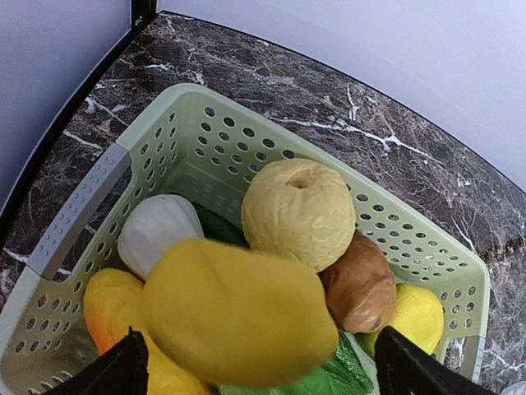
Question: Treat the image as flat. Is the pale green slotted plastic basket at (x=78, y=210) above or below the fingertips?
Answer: Above

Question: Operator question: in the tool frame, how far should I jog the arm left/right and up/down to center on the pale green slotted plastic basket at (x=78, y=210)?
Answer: 3.5 in left and 1.3 in up

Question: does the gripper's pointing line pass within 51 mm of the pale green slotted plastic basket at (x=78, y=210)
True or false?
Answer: False

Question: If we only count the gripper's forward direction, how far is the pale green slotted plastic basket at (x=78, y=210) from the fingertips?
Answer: 1.7 in

